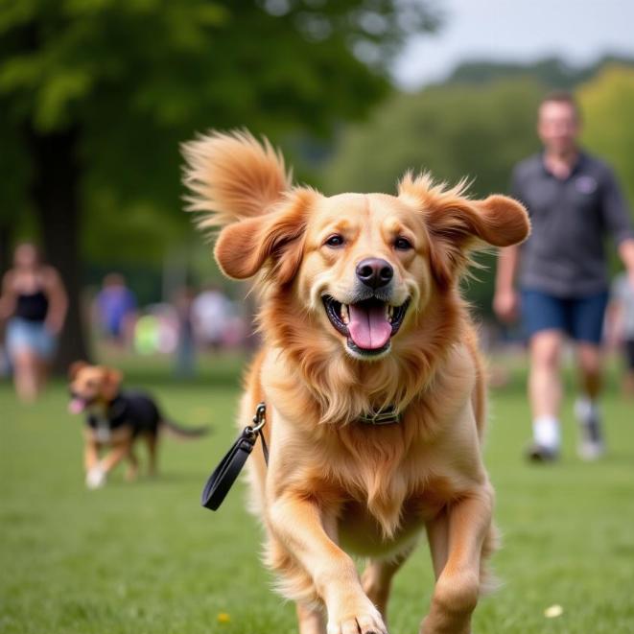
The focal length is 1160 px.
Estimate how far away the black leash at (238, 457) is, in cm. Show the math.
Opposite edges: (265, 410), (201, 504)
Real span ≈ 41.1 cm
Span in pixels = √((265 − 201)² + (504 − 410)²) = 114 px
Depth = focal length × real span ÷ span in pixels = 1160 × 41.1 ÷ 114 = 418.2 cm
